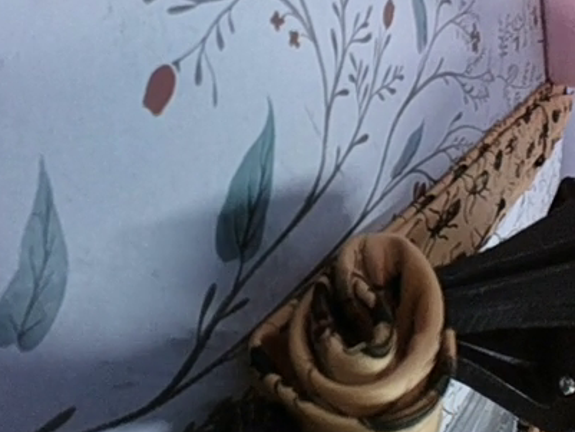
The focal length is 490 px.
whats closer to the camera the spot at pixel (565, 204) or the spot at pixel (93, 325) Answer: Between the spot at pixel (93, 325) and the spot at pixel (565, 204), the nearer to the camera turns out to be the spot at pixel (93, 325).
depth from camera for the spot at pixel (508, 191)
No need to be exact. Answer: Seen from the camera, the spot at pixel (508, 191) lies at a depth of 24 cm.
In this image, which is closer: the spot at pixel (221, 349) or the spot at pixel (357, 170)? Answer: Between the spot at pixel (357, 170) and the spot at pixel (221, 349), the nearer to the camera turns out to be the spot at pixel (221, 349).
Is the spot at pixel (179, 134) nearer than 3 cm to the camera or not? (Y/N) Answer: N.
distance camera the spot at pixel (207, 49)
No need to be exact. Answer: The range from the camera to the spot at pixel (207, 49) is 8 cm.
